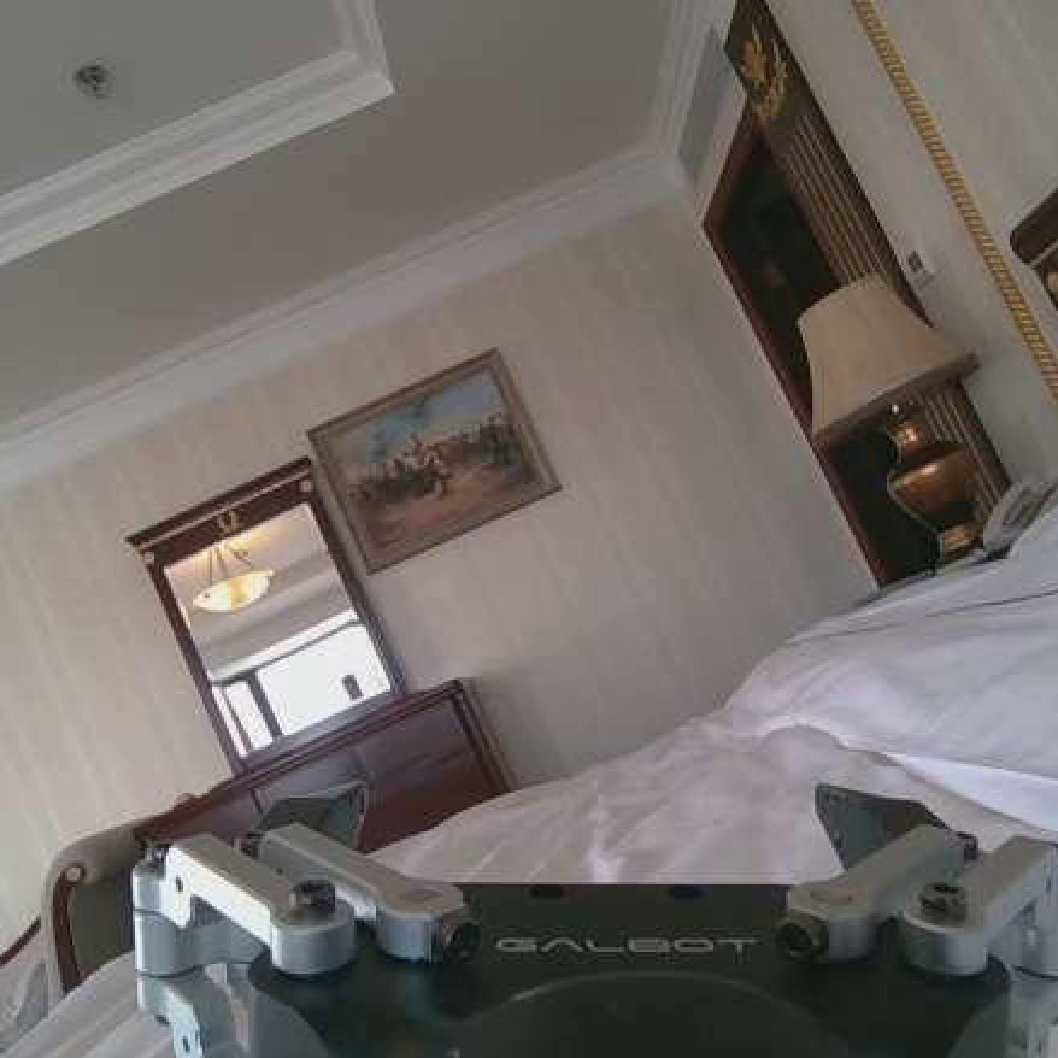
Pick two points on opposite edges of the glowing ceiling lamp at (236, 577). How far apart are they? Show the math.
True size ≈ 23.4 cm
Edges: (226, 611), (244, 551)
Size in pixels = √((244 - 226)² + (611 - 551)²) = 63 px
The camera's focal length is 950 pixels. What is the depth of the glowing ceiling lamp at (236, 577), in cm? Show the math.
Depth = focal length × true size / size in pixels = 950 × 23.4 / 63 = 352.9 cm
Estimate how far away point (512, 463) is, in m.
3.61
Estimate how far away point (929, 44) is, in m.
1.99
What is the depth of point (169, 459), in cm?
360.7
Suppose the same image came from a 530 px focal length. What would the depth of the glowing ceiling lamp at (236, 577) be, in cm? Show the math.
Depth = focal length × true size / size in pixels = 530 × 23.4 / 63 = 196.9 cm
